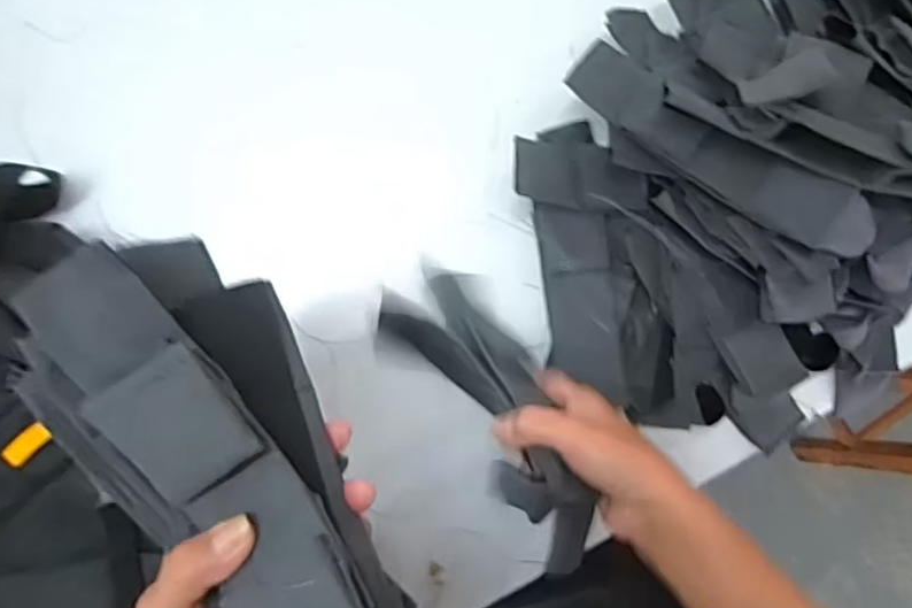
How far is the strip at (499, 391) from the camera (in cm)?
44.7
